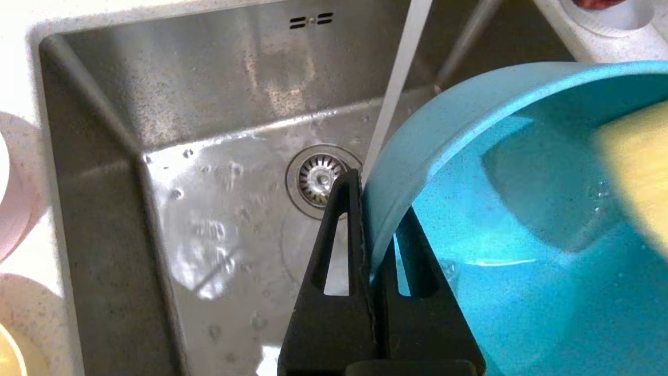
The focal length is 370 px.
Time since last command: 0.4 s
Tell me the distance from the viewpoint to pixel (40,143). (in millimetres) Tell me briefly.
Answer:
It's 270 millimeters away.
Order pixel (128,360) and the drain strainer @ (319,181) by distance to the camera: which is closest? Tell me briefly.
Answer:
Pixel (128,360) is the nearer one.
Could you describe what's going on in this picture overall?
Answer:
A dark gripper is at the rim of a blue bowl-like container above a metal kitchen sink. A stream of water runs down past the container, and a blurry yellow object shows at the right. Parts of other items sit on the pale speckled counter around the sink.
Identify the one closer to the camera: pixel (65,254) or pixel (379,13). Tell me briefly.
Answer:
pixel (65,254)
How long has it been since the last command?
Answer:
It has been 0.4 s since the last command.
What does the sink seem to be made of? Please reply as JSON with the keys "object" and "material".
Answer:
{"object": "sink", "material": "stainless steel"}
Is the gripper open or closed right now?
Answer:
Closed on the blue rim
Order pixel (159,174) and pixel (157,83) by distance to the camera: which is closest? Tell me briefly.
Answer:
Pixel (157,83) is in front.
